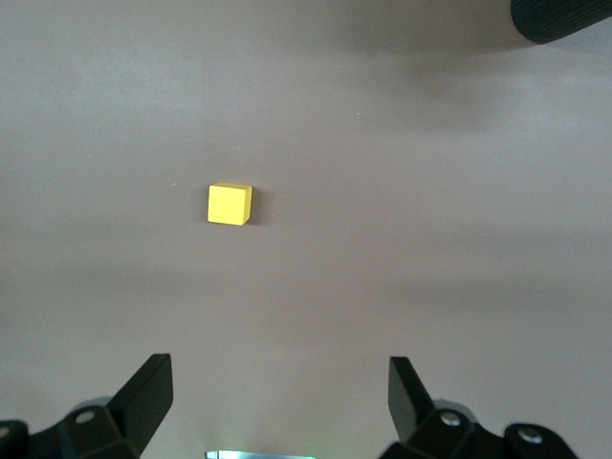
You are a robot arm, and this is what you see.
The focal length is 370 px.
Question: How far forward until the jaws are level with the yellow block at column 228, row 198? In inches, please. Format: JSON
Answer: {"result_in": 13.4}

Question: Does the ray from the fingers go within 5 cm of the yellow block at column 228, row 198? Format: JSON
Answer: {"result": false}

